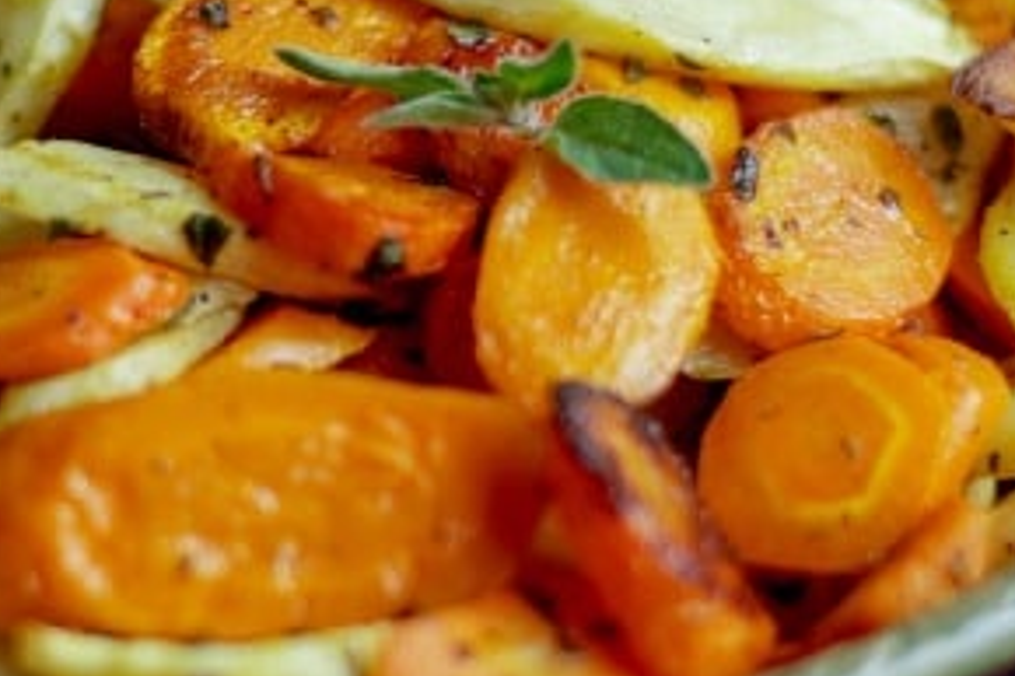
What is the true length of the oregano sprig, not its size in pixels in m?
0.051 m
Work out how far the roasted carrot slice near [243, 506] is from the camera's viewpoint. (Unit: m)
0.399 m
what is distance of the oregano sprig to the camera
(Unit: m)
0.425 m
